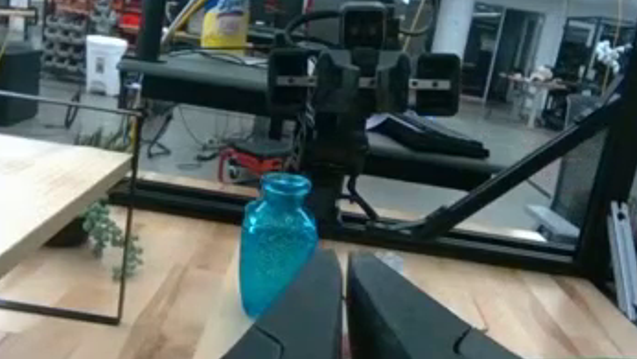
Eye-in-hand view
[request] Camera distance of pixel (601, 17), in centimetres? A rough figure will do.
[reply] 404 centimetres
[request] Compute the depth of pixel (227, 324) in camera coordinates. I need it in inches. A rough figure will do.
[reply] 21 inches
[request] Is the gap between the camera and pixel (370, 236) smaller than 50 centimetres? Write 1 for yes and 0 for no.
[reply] 0
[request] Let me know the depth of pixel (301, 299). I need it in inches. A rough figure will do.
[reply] 3 inches
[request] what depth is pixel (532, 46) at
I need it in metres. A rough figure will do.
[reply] 4.10 metres
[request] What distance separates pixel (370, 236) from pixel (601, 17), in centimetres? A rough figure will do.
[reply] 393 centimetres
